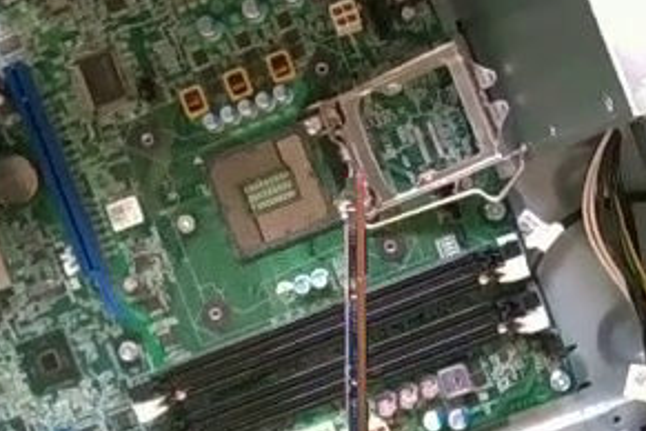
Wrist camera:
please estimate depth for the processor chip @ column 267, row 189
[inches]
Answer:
13.8 in
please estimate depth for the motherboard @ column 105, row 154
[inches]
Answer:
13.9 in
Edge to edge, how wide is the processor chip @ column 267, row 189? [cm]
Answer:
4.1 cm
